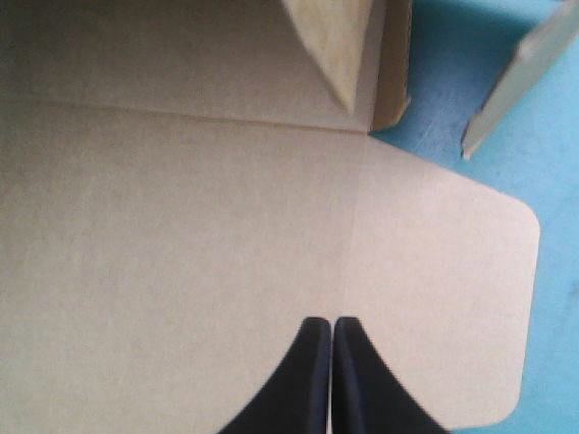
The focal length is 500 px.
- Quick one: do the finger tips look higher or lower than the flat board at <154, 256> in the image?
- lower
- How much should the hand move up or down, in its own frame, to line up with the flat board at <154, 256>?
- down 2.2 in
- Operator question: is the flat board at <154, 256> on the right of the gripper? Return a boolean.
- false
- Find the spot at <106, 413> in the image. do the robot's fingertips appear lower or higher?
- higher
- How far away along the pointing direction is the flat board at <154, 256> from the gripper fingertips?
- 6.9 in
